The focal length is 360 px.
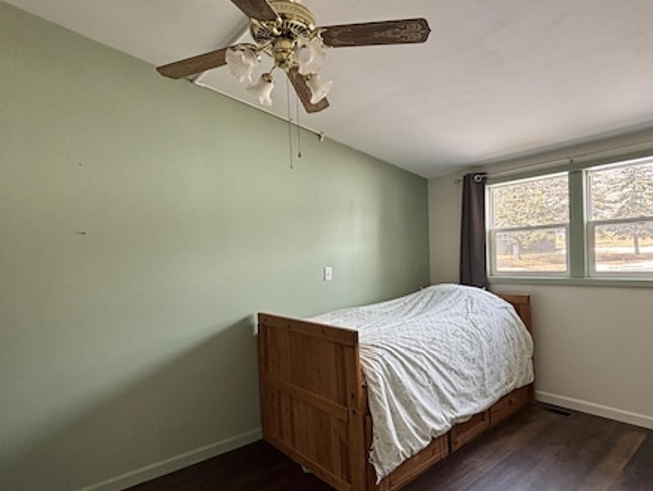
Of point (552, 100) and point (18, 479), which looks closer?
point (18, 479)

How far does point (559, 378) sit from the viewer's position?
2898mm

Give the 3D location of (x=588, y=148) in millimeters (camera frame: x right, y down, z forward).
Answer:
(2111, -763, 2829)

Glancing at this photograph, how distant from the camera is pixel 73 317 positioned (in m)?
2.01

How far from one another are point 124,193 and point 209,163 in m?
0.57

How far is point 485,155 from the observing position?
329 centimetres

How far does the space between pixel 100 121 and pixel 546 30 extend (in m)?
2.38

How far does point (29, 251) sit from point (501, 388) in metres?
3.07

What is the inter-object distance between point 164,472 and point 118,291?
3.77 ft

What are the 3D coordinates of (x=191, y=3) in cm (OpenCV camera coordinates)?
(-64, -114, 186)

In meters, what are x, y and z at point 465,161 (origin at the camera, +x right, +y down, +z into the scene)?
(1.37, -0.79, 3.47)

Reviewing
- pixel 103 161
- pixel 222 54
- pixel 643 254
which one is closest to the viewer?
pixel 222 54

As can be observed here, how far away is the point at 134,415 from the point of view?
6.98 feet

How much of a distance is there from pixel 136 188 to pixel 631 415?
381 centimetres

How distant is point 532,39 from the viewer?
1793 mm

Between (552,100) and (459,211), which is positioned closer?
(552,100)

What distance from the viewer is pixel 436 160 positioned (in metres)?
3.51

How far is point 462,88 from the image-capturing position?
2.28 meters

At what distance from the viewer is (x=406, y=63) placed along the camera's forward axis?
2.09m

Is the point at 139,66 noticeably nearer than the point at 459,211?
Yes

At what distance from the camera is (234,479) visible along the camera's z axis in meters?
2.08

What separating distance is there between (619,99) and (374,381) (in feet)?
7.47

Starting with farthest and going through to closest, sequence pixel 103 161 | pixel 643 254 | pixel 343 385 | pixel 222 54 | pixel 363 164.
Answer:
1. pixel 363 164
2. pixel 643 254
3. pixel 103 161
4. pixel 343 385
5. pixel 222 54
